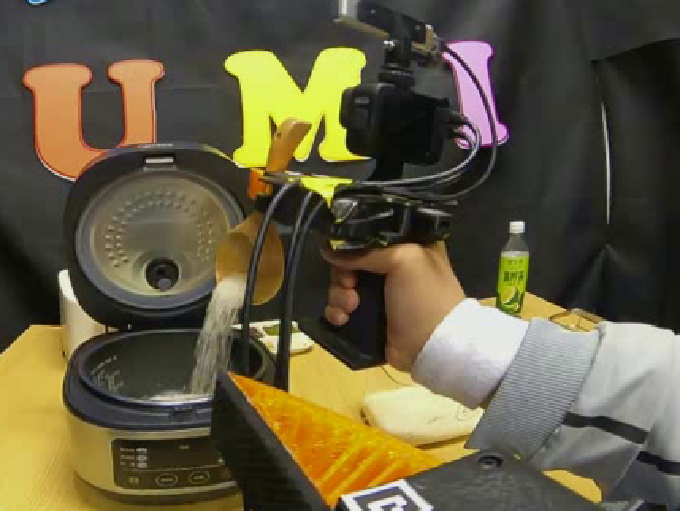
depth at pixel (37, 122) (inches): 34
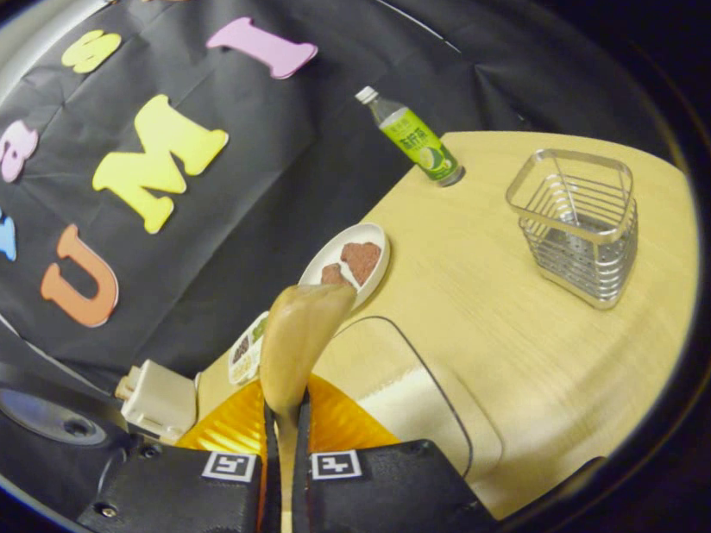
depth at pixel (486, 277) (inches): 12
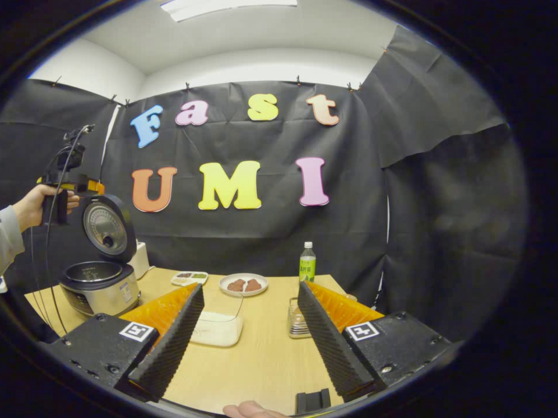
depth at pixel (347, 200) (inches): 40
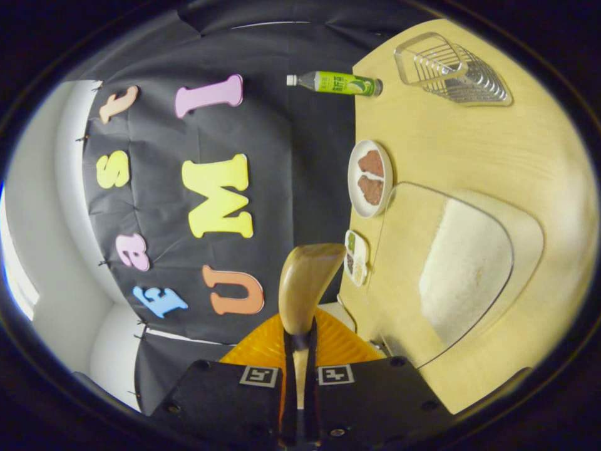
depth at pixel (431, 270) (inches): 12
